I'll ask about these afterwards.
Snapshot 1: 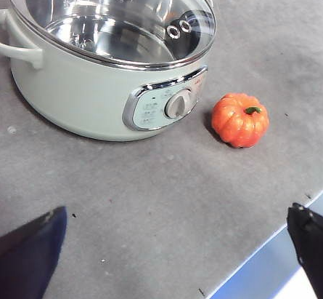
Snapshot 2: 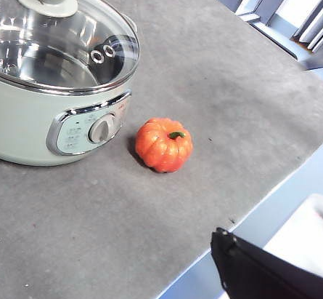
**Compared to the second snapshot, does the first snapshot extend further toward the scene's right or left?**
left

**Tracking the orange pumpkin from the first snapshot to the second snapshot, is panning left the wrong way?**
no

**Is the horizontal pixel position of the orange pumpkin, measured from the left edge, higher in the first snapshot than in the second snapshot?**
yes

